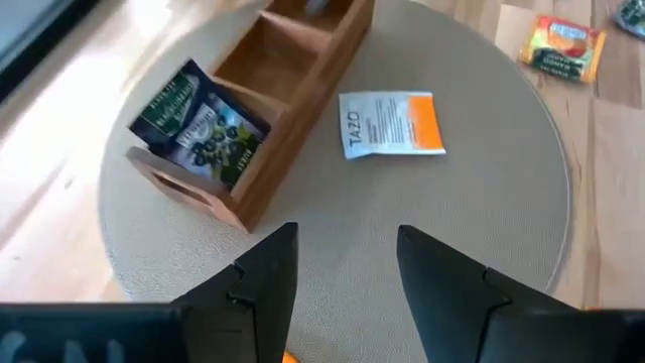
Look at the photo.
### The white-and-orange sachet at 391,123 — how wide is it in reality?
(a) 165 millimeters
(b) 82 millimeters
b

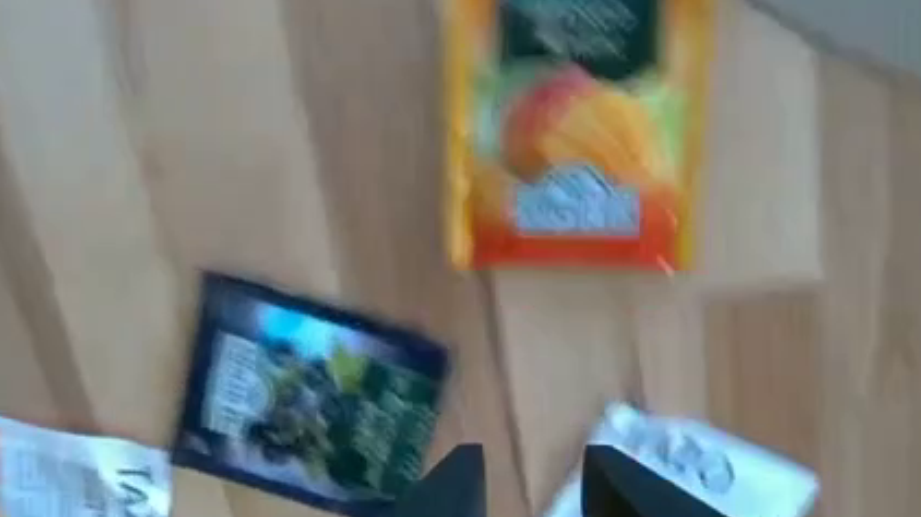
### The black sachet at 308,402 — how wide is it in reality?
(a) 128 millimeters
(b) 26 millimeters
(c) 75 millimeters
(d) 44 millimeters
c

